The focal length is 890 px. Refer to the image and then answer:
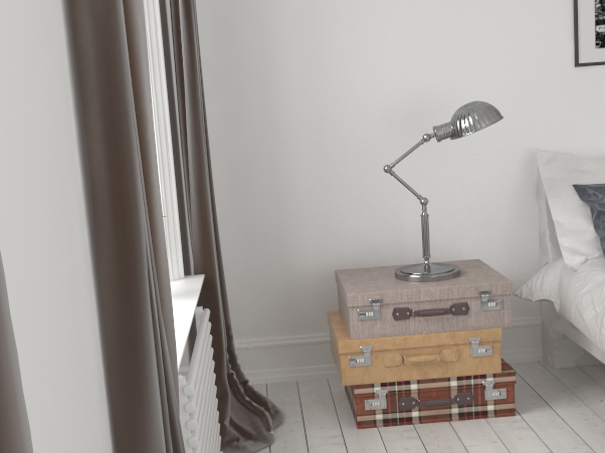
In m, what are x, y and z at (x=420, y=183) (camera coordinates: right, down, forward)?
(0.54, -0.20, 4.12)

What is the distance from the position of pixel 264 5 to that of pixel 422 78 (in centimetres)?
78

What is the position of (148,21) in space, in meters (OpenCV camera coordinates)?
(-0.55, -0.73, 3.17)

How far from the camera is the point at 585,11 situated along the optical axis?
159 inches

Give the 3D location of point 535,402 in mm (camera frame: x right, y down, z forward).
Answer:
(966, 731, 3700)

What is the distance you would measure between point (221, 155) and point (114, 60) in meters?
2.44

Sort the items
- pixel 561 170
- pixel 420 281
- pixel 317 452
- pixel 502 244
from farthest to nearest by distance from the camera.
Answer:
1. pixel 502 244
2. pixel 561 170
3. pixel 420 281
4. pixel 317 452

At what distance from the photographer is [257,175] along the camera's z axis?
13.4 feet

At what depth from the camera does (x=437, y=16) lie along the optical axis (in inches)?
159

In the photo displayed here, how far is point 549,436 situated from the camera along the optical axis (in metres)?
3.33

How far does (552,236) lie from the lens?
160 inches

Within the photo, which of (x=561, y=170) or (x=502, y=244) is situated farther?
(x=502, y=244)

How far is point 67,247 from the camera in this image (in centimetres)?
146

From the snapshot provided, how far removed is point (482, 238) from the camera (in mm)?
4177

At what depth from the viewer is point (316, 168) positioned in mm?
4089

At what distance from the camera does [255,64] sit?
4.01 metres

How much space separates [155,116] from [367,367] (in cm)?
126

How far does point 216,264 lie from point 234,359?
46cm

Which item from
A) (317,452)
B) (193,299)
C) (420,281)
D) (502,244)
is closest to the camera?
(193,299)

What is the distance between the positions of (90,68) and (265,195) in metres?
2.51

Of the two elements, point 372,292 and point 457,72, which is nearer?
point 372,292

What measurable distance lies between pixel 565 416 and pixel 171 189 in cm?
178

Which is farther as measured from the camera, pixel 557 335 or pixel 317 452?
pixel 557 335
